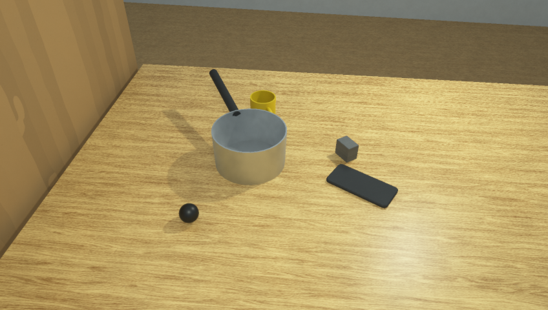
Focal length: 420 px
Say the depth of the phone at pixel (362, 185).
92.0cm
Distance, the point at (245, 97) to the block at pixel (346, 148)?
38.5cm
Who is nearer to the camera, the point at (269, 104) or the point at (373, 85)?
the point at (269, 104)
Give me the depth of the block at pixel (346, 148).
97.2cm
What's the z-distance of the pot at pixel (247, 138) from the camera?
104.7cm
